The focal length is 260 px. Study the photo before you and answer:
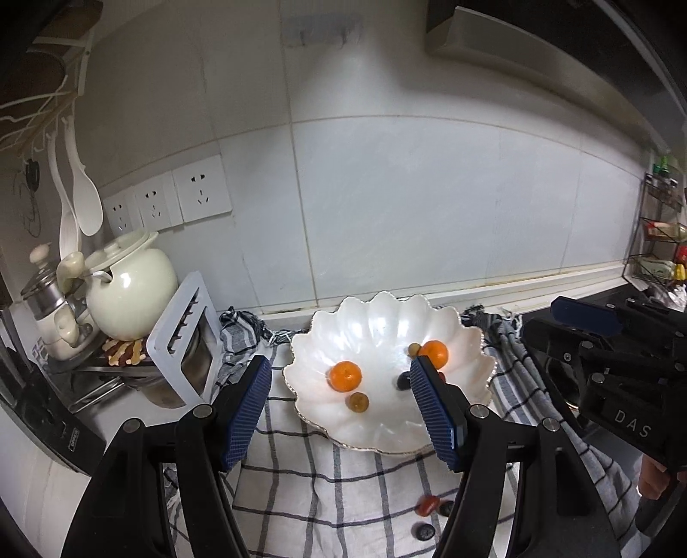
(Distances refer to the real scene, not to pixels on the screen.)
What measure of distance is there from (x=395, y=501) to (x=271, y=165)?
0.463 metres

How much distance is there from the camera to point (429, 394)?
0.091 m

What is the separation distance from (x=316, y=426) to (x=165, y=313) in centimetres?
23.2

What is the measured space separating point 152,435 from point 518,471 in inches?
14.64

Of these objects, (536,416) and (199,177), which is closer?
(536,416)

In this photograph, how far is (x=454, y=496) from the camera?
8.46 inches

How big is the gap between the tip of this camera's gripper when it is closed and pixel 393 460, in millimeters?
234

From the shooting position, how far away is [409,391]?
35.2cm

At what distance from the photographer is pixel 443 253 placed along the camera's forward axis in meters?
0.441

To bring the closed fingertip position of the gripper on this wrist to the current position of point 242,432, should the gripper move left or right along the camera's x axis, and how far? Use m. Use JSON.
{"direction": "left", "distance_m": 0.033}

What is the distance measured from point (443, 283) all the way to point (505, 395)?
24.2 centimetres

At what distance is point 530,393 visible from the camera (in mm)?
285

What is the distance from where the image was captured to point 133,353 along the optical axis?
0.276 metres

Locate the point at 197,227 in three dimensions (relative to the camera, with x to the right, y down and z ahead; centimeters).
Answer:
(-23.1, -10.3, 37.3)

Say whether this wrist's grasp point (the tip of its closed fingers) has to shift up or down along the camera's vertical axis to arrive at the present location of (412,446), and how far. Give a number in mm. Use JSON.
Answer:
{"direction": "down", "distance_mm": 134}

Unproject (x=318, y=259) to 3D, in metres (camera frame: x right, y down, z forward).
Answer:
(-0.036, -0.052, 0.428)

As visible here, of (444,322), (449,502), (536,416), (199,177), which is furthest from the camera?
(444,322)

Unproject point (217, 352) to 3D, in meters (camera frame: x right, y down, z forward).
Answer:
(-0.216, 0.107, 0.420)

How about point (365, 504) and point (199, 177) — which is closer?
point (365, 504)

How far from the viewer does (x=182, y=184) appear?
0.326 meters

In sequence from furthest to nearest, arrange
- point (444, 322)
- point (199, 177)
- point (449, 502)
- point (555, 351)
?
point (444, 322) → point (199, 177) → point (449, 502) → point (555, 351)

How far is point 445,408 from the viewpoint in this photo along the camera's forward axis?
0.077 meters

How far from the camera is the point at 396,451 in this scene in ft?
0.737

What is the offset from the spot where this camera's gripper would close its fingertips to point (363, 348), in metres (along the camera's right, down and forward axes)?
(0.038, 0.059, 0.295)

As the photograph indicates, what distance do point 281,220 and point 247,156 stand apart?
0.112m

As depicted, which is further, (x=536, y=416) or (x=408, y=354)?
(x=408, y=354)

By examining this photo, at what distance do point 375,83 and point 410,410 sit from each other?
0.457 metres
